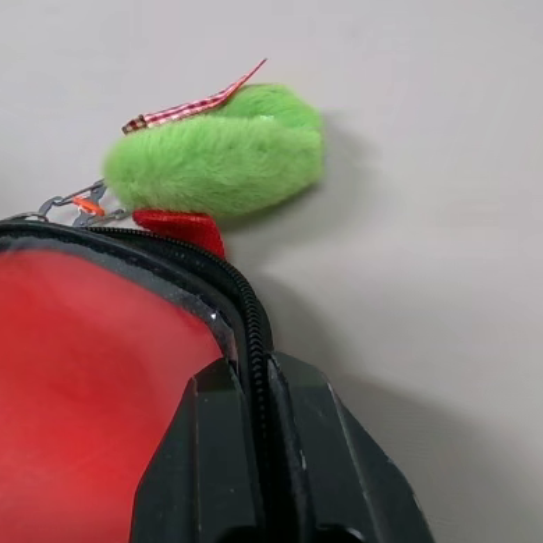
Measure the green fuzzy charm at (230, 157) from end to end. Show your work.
Real size ≈ 6.3 cm
Edges: (123, 202), (321, 120)
Size in pixels = √((321 - 123)² + (202 - 120)²) = 214 px
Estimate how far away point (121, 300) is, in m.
0.119
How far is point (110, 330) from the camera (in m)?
0.115
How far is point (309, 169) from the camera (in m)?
0.151
